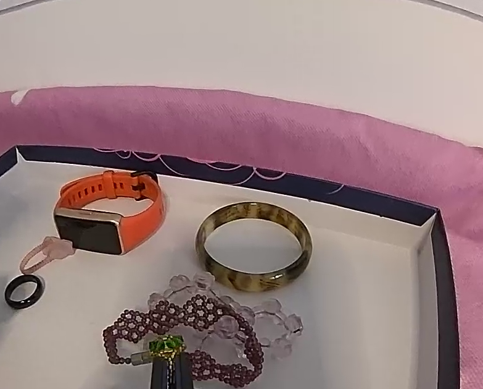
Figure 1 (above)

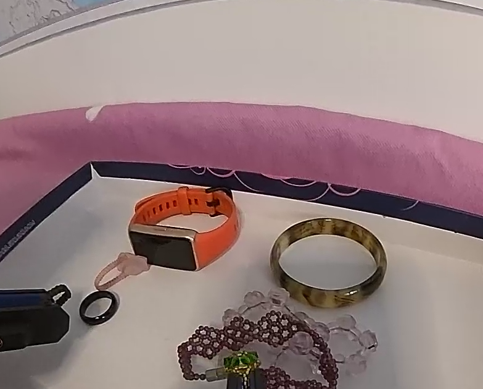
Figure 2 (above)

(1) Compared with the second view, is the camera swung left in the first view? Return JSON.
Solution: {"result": "no"}
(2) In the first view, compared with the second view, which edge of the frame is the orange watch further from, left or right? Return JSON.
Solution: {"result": "right"}
